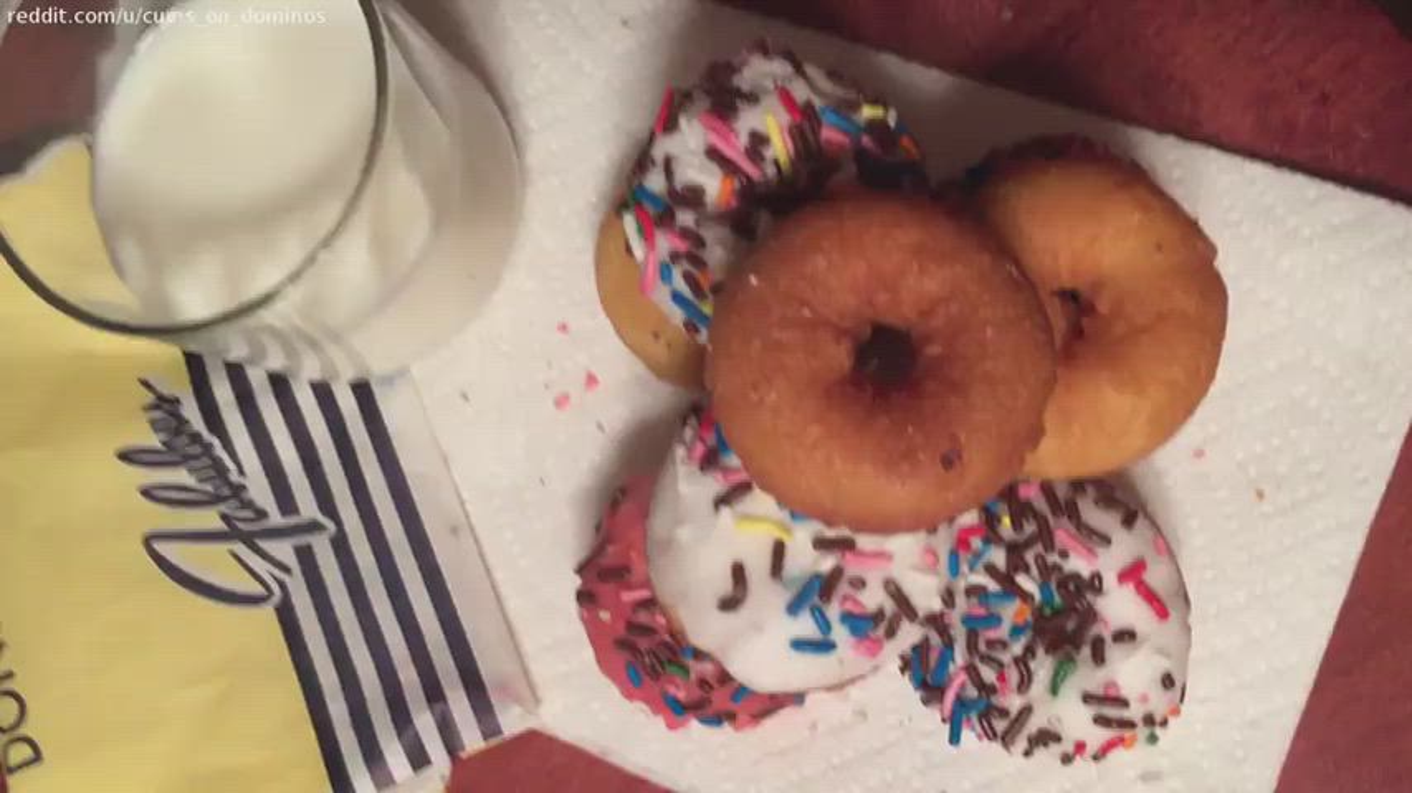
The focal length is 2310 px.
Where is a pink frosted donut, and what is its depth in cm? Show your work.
Position in the image: (653, 635)
Opposite edges: (597, 529), (713, 724)
Size in pixels = √((713 - 597)² + (724 - 529)²) = 227 px
Actual size ≈ 5.7 cm
Depth = focal length × actual size / size in pixels = 2310 × 5.7 / 227 = 58.0 cm
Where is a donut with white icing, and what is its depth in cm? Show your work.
Position in the image: (731, 190)
Opposite edges: (609, 319), (844, 81)
Size in pixels = √((844 - 609)² + (319 - 81)²) = 334 px
Actual size ≈ 7.9 cm
Depth = focal length × actual size / size in pixels = 2310 × 7.9 / 334 = 54.6 cm
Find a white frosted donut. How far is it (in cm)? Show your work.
Position in the image: (779, 577)
Opposite edges: (653, 508), (911, 643)
Size in pixels = √((911 - 653)² + (643 - 508)²) = 291 px
Actual size ≈ 6.9 cm
Depth = focal length × actual size / size in pixels = 2310 × 6.9 / 291 = 54.8 cm
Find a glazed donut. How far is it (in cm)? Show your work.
Position in the image: (880, 362)
Opposite edges: (721, 293), (1039, 435)
Size in pixels = √((1039 - 721)² + (435 - 293)²) = 348 px
Actual size ≈ 7.5 cm
Depth = focal length × actual size / size in pixels = 2310 × 7.5 / 348 = 49.8 cm
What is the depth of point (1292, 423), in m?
0.592
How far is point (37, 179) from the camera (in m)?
0.580
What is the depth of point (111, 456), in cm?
60.1
